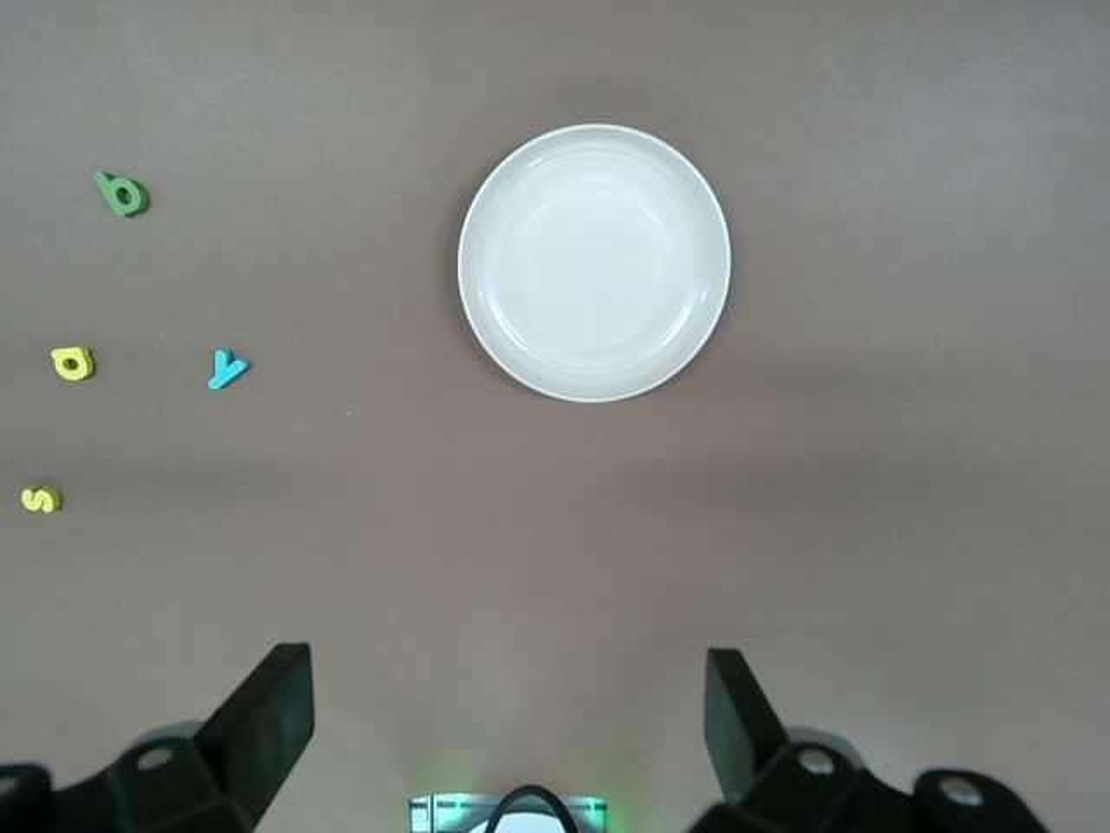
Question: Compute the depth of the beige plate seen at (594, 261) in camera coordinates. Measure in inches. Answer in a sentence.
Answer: The range from the camera to the beige plate seen at (594, 261) is 19.8 in.

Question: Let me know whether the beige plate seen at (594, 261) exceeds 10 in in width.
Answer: no

